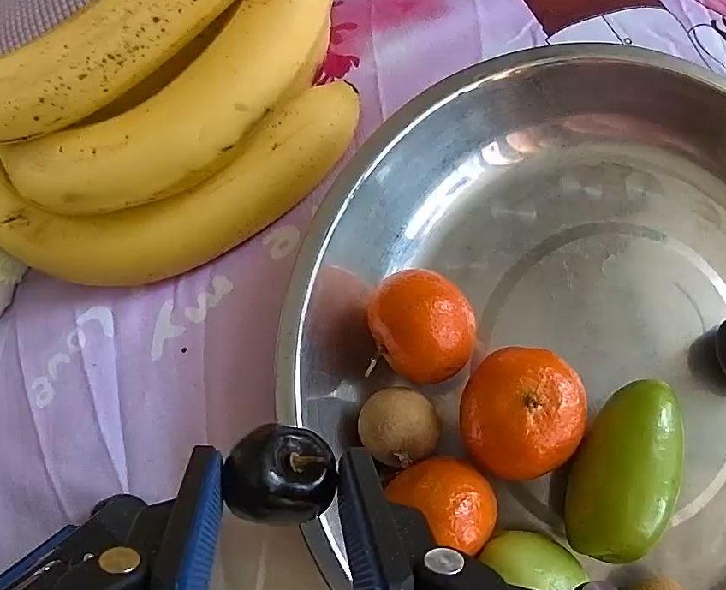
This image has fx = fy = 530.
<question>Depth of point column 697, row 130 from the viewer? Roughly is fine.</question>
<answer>Maybe 0.19 m.</answer>
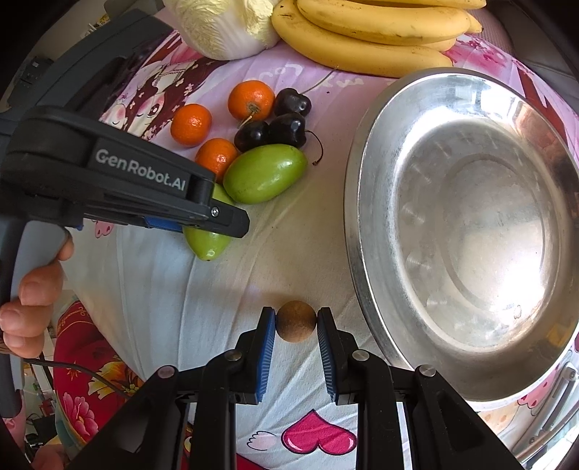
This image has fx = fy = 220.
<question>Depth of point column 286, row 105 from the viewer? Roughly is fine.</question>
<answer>Maybe 0.17 m.</answer>
